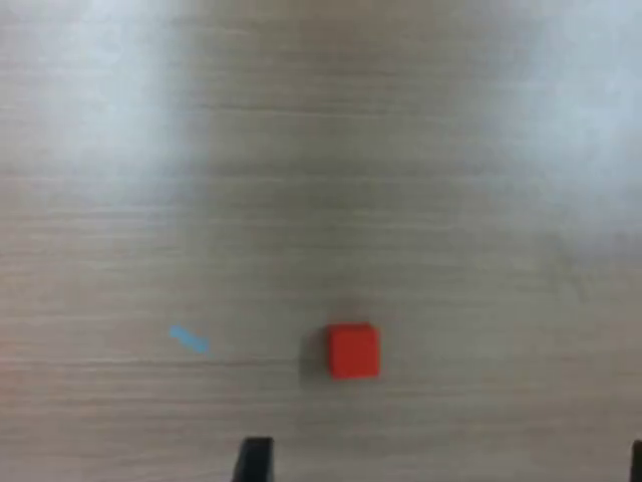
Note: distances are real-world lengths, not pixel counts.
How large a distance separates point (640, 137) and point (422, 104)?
0.133 metres

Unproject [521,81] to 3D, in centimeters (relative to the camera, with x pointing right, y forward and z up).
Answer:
(11.7, 36.1, 9.4)

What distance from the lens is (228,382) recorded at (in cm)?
35.3

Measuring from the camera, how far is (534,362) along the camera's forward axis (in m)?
0.370

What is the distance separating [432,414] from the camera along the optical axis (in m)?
0.365

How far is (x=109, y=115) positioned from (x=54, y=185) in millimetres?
48

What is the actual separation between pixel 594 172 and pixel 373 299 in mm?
152

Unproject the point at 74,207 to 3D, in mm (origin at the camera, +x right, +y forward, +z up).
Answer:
(-135, 340, 20)

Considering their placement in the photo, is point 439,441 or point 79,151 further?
point 439,441

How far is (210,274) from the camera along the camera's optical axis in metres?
0.349

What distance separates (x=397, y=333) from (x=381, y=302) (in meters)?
0.021

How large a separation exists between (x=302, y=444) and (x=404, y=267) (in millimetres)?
119

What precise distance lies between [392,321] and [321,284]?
4.8 cm

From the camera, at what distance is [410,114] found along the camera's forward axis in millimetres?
355

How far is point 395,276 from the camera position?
359 millimetres

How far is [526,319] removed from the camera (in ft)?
1.207

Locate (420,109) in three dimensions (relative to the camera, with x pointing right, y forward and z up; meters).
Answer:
(0.058, 0.356, 0.077)

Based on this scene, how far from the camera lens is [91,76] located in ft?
1.108

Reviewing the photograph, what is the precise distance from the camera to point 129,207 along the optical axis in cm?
34.3

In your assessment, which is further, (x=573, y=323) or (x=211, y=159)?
(x=573, y=323)
